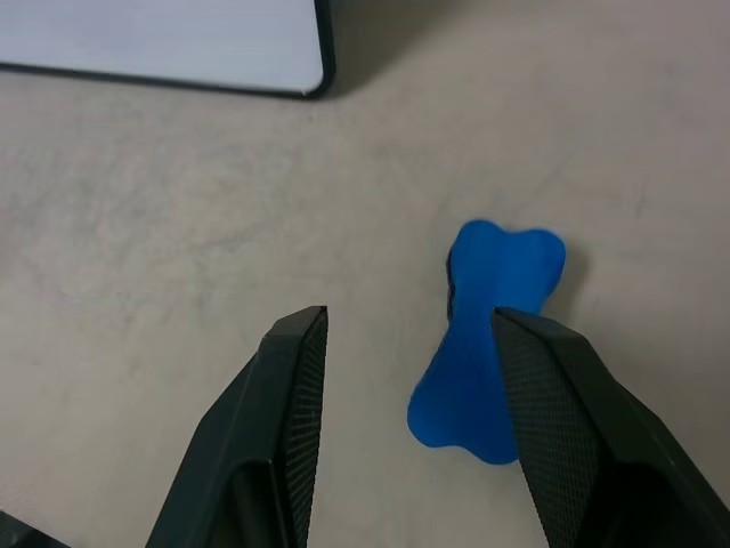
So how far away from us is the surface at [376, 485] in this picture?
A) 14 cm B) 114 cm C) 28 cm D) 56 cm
A
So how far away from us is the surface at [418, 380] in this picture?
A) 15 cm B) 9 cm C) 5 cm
A
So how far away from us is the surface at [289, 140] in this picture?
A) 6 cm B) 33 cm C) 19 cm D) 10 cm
C
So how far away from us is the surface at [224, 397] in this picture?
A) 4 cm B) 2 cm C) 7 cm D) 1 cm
C
